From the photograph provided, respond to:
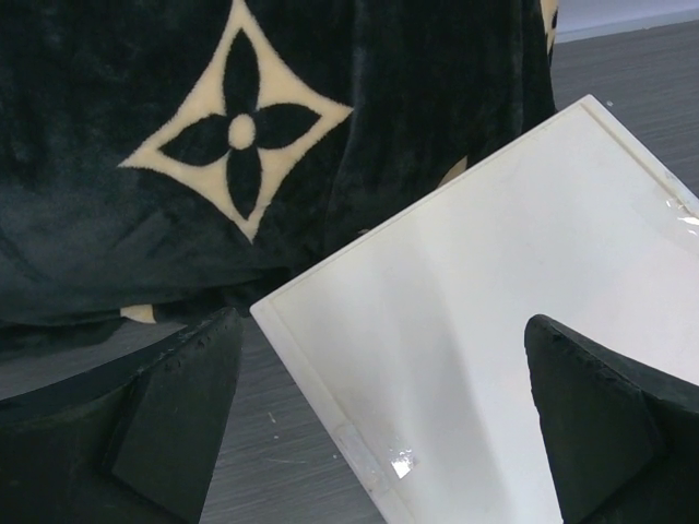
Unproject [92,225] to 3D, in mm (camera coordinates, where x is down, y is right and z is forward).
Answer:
(-25, -176, 339)

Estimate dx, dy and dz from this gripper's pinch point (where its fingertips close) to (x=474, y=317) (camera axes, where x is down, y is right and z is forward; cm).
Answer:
(0.8, 5.0, 7.4)

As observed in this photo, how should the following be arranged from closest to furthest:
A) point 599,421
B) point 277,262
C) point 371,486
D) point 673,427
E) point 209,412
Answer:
point 673,427 < point 599,421 < point 209,412 < point 371,486 < point 277,262

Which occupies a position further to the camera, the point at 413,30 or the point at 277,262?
the point at 277,262

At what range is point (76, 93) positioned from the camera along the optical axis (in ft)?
1.005

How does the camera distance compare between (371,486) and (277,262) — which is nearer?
(371,486)

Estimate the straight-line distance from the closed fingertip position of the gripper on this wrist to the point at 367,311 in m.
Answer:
0.076

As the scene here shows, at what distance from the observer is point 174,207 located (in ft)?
1.133

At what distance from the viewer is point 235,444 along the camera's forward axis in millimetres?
429

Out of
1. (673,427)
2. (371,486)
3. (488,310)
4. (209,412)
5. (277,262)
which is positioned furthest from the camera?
(277,262)

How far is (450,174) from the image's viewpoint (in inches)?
14.63

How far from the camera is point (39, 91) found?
30.4 cm

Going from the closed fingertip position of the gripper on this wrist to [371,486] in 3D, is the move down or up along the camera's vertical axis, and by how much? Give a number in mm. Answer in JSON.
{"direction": "down", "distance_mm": 76}

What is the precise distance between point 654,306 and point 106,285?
0.376 m

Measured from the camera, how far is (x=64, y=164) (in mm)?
318

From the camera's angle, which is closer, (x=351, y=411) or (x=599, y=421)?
(x=599, y=421)

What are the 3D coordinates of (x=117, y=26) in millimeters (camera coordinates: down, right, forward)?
(-142, -139, 296)

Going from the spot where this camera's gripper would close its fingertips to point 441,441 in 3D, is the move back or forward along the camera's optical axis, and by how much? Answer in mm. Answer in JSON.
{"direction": "forward", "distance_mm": 54}

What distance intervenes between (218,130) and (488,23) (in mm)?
205

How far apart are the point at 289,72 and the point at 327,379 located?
209 mm

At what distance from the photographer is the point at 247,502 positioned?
0.411 metres

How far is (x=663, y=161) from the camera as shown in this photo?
0.523 metres

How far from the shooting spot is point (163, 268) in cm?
38.2

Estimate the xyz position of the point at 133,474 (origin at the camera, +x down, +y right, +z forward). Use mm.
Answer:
(39, -39, 89)

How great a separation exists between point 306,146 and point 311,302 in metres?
0.150

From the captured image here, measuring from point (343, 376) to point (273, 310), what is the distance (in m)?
0.045

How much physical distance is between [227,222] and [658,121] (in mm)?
520
